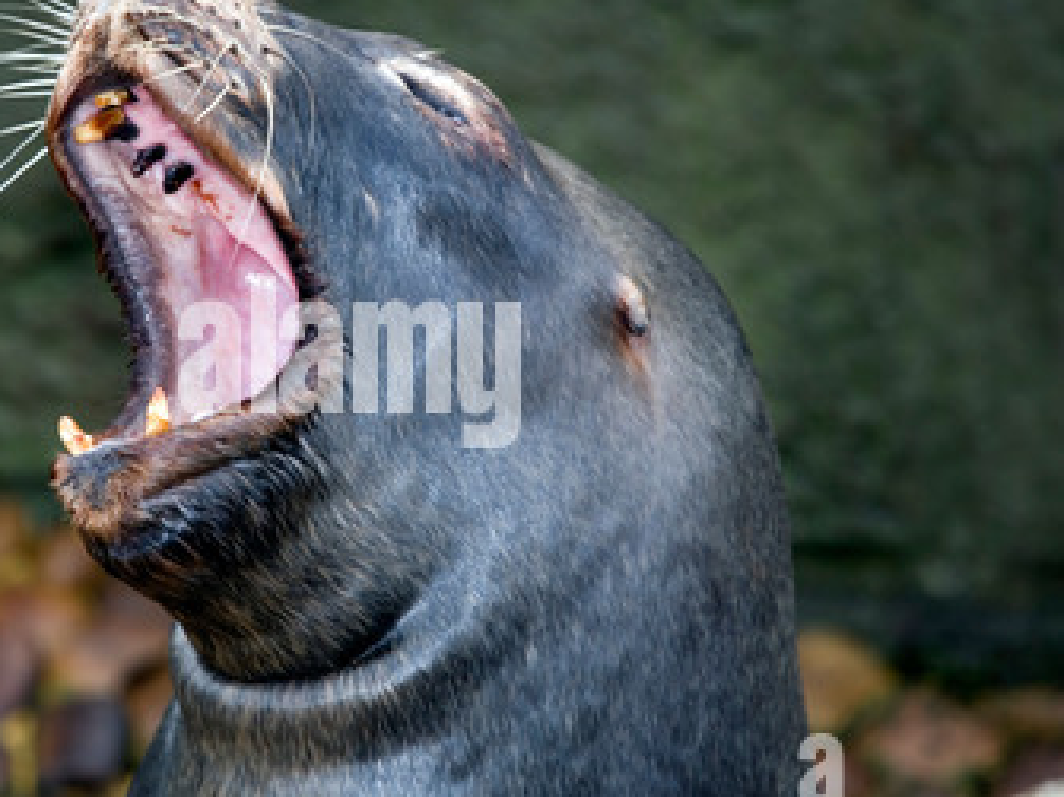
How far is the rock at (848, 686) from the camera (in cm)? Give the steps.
Edge pixels: (836, 630), (836, 733)
Real size: about 28.1 cm
Apparent size = 733 - 630 = 103 px
Focal length: about 2040 px
Depth = focal length * real size / apparent size = 2040 * 28.1 / 103 = 556.5 cm
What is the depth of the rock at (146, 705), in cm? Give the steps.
Edge pixels: (168, 667), (132, 745)
Real size: about 23.0 cm
Apparent size = sqrt((168 - 132)^2 + (745 - 667)^2) = 86 px
Depth = focal length * real size / apparent size = 2040 * 23.0 / 86 = 545.6 cm
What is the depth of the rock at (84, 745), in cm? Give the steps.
Edge pixels: (84, 697), (84, 789)
Real size: about 23.9 cm
Apparent size = 789 - 697 = 92 px
Depth = focal length * real size / apparent size = 2040 * 23.9 / 92 = 530.0 cm
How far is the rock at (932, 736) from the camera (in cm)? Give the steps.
Edge pixels: (882, 719), (989, 769)
Real size: about 31.2 cm
Apparent size = sqrt((989 - 882)^2 + (769 - 719)^2) = 118 px
Depth = focal length * real size / apparent size = 2040 * 31.2 / 118 = 539.4 cm
